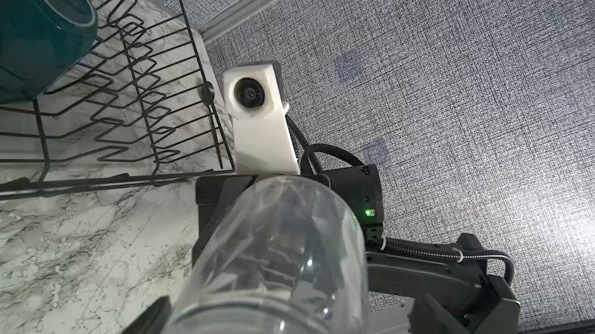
Is the dark teal mug right of the gripper or left of it?
[A] left
[B] right
Answer:
A
Which vertical adjustment, up or down in the camera picture, aims the jaws straight at the dark teal mug?
[A] down
[B] up
Answer:
B
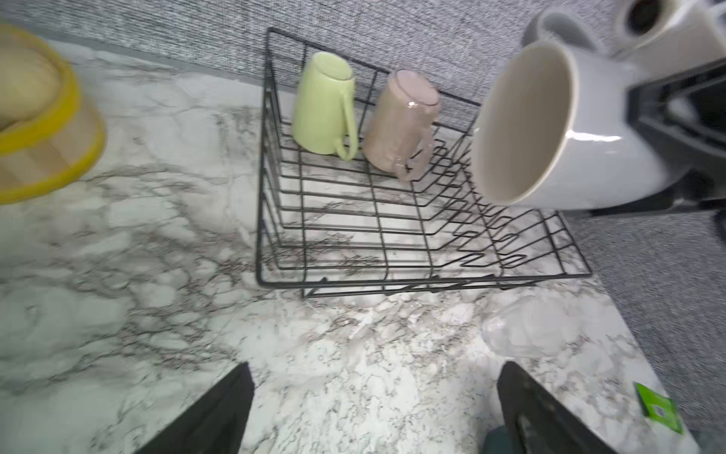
Is the light green mug at pixel <323, 120> right of the gripper or left of it?
[A] right
[B] left
Answer:
B
Which vertical adjustment, up or down in the camera picture, aims the jaws straight at the pale pink mug at pixel <407, 106>?
[A] up
[B] down
Answer:
A
